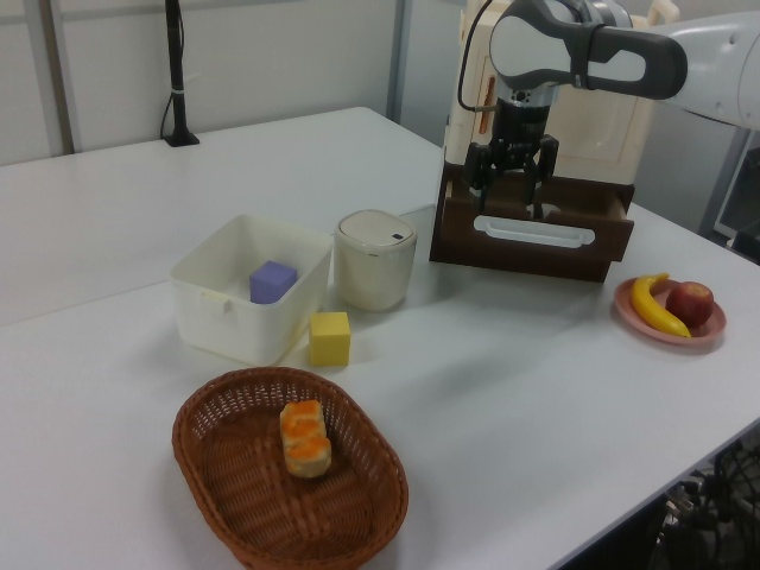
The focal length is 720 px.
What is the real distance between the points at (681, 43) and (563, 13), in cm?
16.8
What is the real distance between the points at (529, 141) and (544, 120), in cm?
3.5
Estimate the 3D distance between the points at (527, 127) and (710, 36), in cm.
33.2
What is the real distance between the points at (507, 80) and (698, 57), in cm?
22.9
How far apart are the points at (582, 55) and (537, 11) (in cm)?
8.5
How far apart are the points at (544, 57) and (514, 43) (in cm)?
4.1
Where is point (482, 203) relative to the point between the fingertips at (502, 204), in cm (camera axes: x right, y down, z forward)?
-3.5, 0.2, -3.3
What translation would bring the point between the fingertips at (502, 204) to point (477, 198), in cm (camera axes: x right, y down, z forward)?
-4.3, -0.5, -3.6
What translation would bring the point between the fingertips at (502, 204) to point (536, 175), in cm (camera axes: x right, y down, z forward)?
4.6, -4.2, -2.2
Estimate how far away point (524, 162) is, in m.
1.06
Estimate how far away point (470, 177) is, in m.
1.04
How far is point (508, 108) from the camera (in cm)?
98.8
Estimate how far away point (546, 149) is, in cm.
106.8
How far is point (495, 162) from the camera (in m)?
1.04
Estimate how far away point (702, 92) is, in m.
0.69
